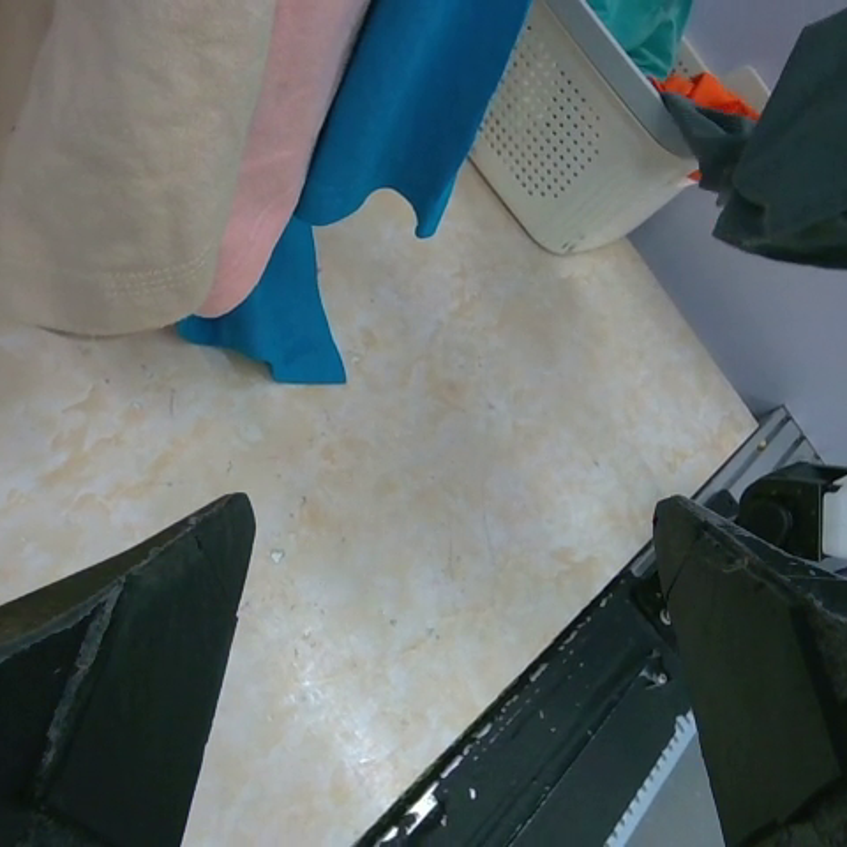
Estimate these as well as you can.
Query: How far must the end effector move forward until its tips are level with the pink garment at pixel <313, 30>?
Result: 16.1 centimeters
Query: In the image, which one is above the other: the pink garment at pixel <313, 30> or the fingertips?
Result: The pink garment at pixel <313, 30>
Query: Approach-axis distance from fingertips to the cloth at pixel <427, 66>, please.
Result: 21.6 centimeters
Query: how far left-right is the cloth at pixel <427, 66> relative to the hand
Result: Left by 1.2 centimeters
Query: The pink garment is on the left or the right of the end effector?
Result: Left
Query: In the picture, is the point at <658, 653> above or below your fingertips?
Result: Below
